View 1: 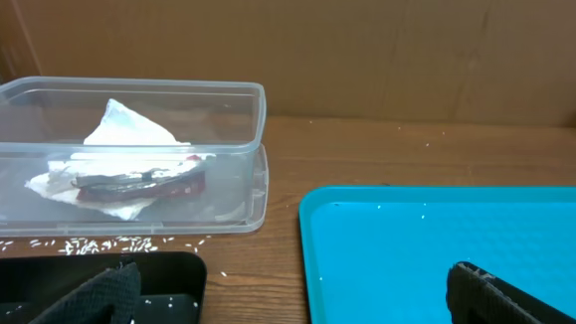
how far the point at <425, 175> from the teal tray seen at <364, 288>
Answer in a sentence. The Euclidean distance from the point at <425, 175> to the teal tray seen at <364, 288> measures 232 millimetres.
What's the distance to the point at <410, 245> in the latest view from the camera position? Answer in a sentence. The distance between the lens and the point at <410, 245> in the latest view is 334 millimetres.
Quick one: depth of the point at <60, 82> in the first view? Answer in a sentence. The distance from the camera to the point at <60, 82> in the first view is 427 millimetres.
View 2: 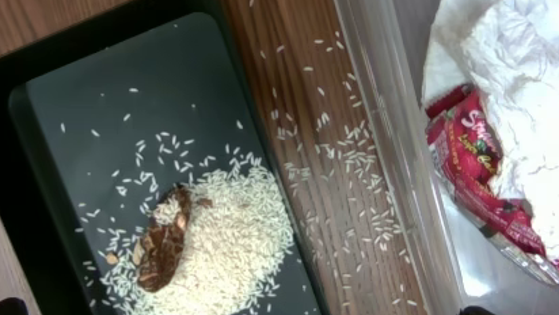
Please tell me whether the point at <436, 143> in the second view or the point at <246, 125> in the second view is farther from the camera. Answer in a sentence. Between the point at <436, 143> in the second view and the point at <246, 125> in the second view, the object deeper in the scene is the point at <246, 125> in the second view.
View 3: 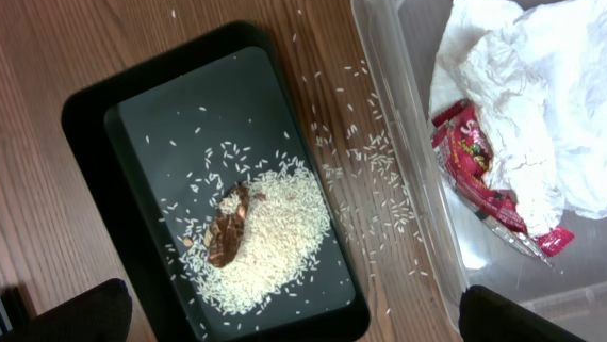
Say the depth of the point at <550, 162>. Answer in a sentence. In camera coordinates, the point at <550, 162> has a depth of 243 millimetres.
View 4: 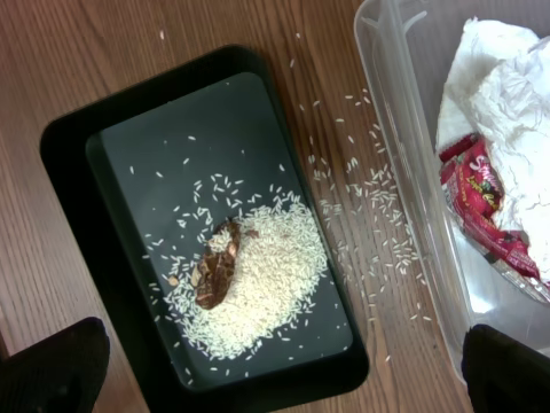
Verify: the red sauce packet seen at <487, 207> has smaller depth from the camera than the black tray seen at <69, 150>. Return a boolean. true
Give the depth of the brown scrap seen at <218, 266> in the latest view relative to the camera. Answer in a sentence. Relative to the camera, the brown scrap seen at <218, 266> in the latest view sits at a depth of 298 millimetres.
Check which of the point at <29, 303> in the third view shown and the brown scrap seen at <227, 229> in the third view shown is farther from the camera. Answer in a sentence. Of the point at <29, 303> in the third view shown and the brown scrap seen at <227, 229> in the third view shown, the camera is farther from the point at <29, 303> in the third view shown.
